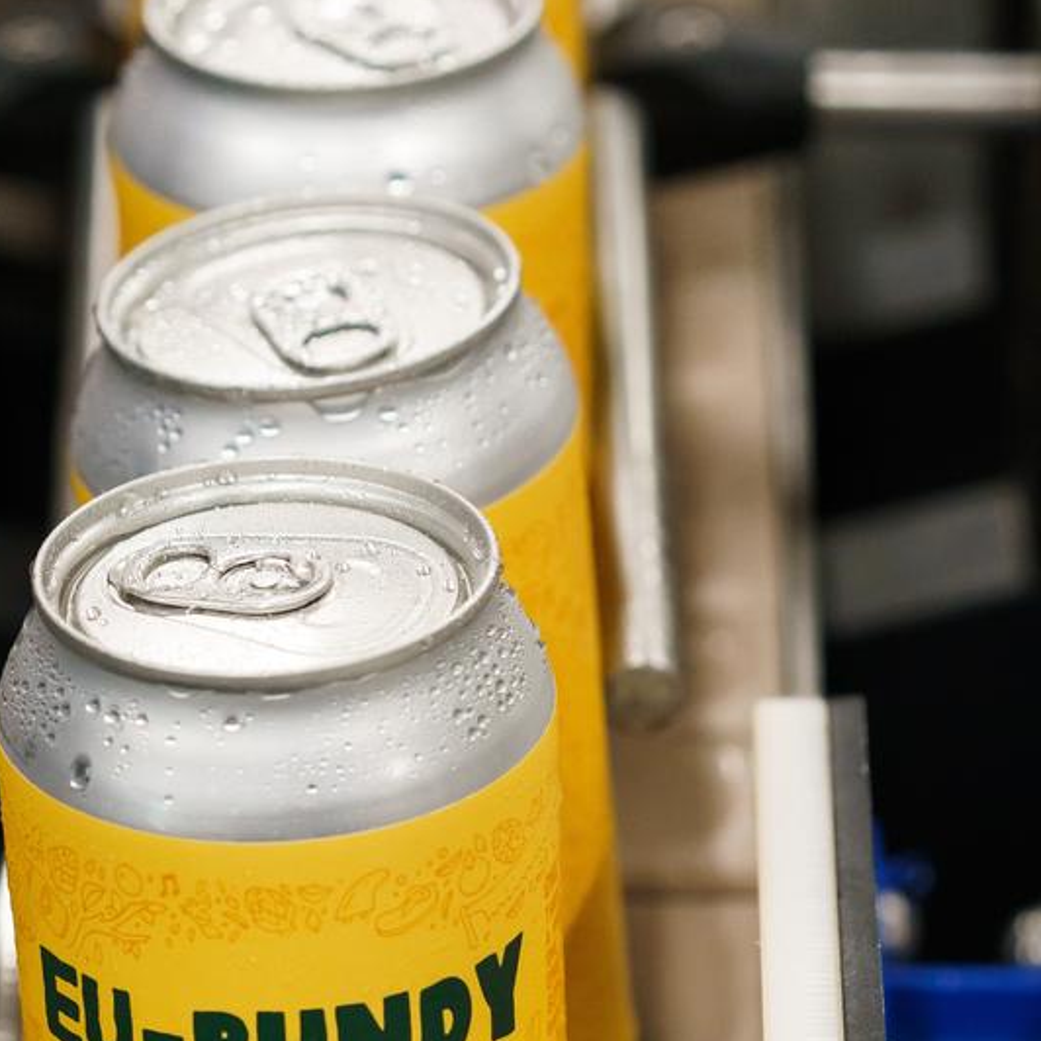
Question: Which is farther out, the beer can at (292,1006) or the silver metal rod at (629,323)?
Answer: silver metal rod

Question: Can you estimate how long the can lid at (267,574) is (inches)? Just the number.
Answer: 2.1

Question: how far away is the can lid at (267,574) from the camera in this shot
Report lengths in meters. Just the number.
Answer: 0.545

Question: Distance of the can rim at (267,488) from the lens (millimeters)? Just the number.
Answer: 562

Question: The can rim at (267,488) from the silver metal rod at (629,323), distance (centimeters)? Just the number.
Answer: 25.0

